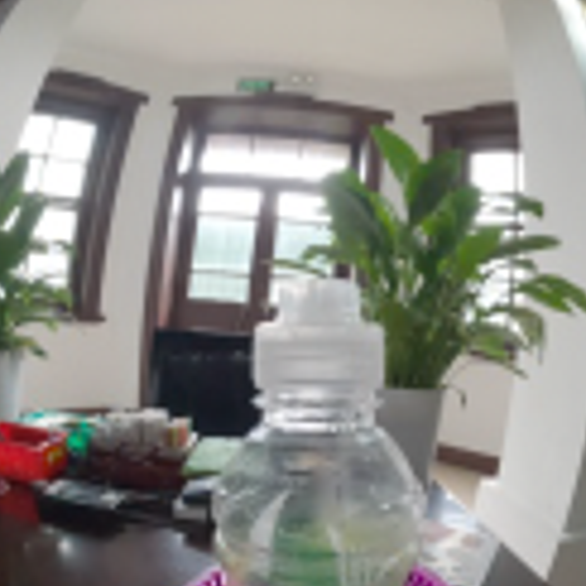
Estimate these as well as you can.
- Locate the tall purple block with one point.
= Not in frame.
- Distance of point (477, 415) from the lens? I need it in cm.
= 301.0
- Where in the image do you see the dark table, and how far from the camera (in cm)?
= (40, 564), 26.4 cm
